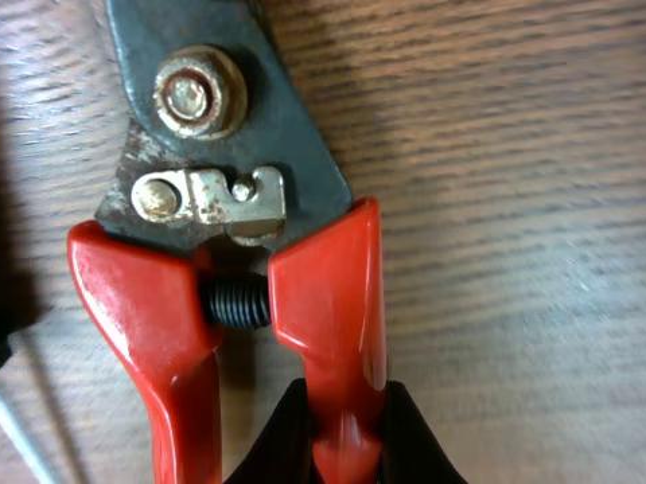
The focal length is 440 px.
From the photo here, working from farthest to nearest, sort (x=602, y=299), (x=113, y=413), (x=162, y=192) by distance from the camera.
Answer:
(x=113, y=413)
(x=602, y=299)
(x=162, y=192)

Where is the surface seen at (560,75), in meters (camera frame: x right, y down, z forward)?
(0.039, -0.028, 0.070)

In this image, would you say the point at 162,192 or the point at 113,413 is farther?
the point at 113,413

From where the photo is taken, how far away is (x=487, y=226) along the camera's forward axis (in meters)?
0.08

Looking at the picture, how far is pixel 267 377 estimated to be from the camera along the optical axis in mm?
101

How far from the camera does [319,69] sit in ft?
0.23

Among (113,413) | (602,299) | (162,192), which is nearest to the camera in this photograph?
(162,192)

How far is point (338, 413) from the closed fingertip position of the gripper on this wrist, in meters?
0.02

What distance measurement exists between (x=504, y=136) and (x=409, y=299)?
0.04 m

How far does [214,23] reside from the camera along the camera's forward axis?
5.8 centimetres

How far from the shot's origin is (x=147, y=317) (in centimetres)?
7.4

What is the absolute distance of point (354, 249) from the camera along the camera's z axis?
6.9 cm

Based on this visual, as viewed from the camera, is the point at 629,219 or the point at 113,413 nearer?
the point at 629,219

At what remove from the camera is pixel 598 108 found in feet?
0.23

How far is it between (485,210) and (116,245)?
64 millimetres

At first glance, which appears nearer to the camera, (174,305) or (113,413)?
(174,305)

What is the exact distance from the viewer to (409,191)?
0.263 ft

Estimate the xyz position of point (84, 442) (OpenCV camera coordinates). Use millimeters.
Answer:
(-60, 51, 113)

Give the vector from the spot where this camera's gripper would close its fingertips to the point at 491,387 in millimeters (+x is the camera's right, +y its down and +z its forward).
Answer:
(34, 0, 5)

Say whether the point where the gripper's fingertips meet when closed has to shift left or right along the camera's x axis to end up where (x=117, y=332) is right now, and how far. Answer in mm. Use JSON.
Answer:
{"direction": "left", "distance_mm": 39}

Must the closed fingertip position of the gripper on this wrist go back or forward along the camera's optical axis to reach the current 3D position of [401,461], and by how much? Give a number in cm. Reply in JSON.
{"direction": "back", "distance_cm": 3.5}

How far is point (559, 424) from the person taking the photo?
0.343ft

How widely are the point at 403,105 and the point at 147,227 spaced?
4.6 centimetres

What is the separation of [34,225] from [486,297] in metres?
0.09

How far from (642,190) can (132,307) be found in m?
0.09

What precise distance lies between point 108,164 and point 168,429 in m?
0.05

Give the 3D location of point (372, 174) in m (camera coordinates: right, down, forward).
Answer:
(0.009, -0.012, 0.079)
